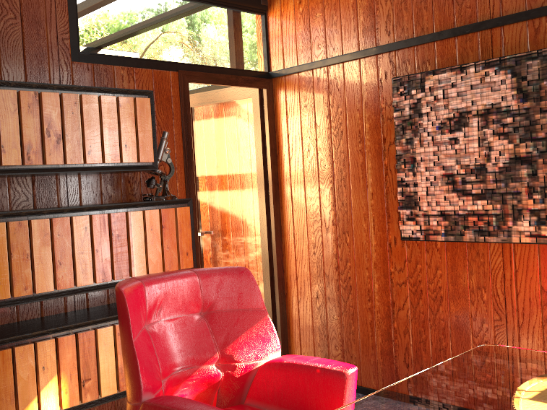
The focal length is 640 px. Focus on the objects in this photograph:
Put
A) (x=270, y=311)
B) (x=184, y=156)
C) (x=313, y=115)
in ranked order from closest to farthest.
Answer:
(x=184, y=156) → (x=313, y=115) → (x=270, y=311)

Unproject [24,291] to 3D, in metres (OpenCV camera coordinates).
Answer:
(-1.03, 0.36, 2.63)

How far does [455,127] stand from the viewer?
3.17 metres

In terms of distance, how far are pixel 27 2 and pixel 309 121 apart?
1.73 m

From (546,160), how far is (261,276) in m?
1.98

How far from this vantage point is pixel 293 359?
2.19 meters

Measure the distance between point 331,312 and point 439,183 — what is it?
1.12m

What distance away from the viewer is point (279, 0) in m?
4.03

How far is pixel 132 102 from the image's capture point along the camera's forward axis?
301 centimetres

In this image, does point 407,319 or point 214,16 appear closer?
point 407,319

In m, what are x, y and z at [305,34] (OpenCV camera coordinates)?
(0.19, -1.04, 3.90)

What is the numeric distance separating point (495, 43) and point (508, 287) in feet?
3.83

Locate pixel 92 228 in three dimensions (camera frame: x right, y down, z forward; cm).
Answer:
(-81, 11, 286)

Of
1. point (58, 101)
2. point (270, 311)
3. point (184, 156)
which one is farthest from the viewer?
point (270, 311)

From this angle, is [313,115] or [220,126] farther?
[220,126]

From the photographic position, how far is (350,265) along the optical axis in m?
3.77

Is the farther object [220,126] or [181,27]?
[220,126]

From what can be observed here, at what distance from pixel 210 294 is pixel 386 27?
192 cm

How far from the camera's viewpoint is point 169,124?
3550mm

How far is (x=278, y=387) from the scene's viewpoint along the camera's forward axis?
86.6 inches

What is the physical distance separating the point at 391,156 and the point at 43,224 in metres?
1.85

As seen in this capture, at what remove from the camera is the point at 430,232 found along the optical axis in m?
3.31

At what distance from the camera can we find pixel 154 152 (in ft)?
10.3
